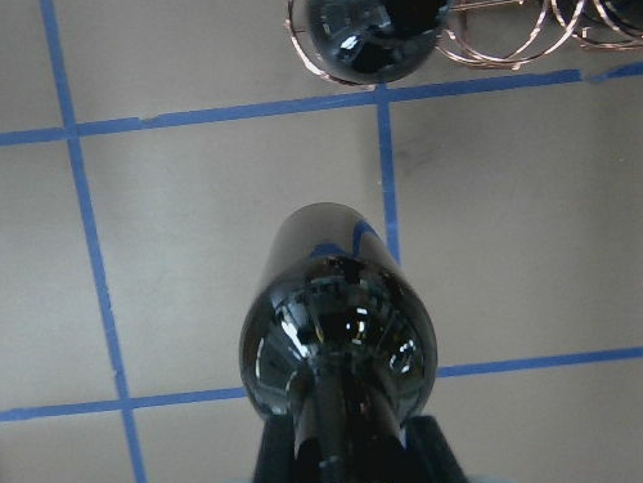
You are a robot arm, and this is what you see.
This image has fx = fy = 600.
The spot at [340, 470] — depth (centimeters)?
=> 12.7 cm
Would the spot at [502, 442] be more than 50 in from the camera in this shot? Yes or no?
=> no
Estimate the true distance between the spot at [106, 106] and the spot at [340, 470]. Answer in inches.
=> 15.8 in
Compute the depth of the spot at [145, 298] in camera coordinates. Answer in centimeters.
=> 49.8 cm
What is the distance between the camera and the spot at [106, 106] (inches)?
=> 18.0 in
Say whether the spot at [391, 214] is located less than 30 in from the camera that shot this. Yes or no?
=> yes
